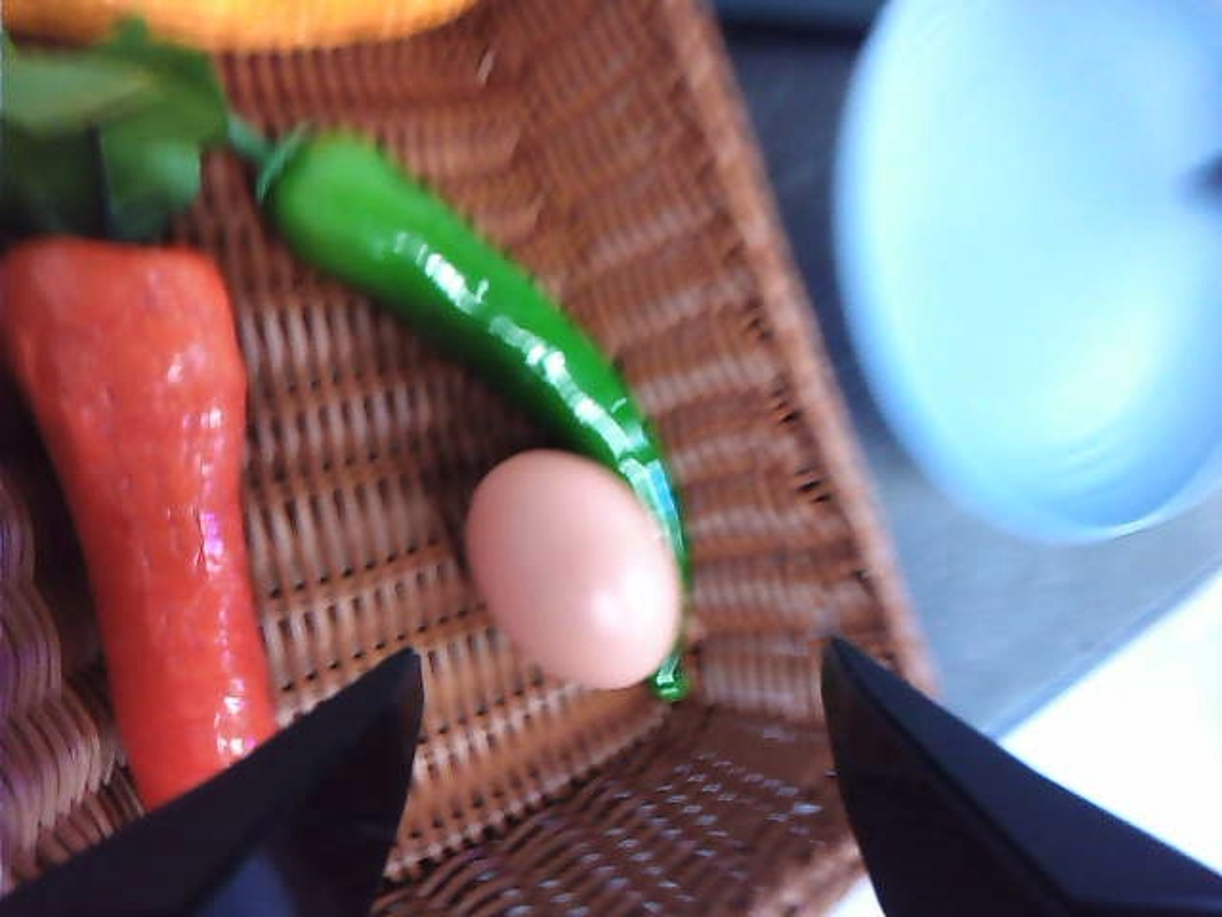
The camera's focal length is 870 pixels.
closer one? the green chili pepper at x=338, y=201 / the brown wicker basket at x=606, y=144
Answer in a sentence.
The green chili pepper is closest.
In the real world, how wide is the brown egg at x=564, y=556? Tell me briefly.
43 millimeters
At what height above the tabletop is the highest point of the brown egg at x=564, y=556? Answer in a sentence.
Its top is 50 millimeters up.
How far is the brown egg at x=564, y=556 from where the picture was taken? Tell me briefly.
Looks like 191 millimeters.
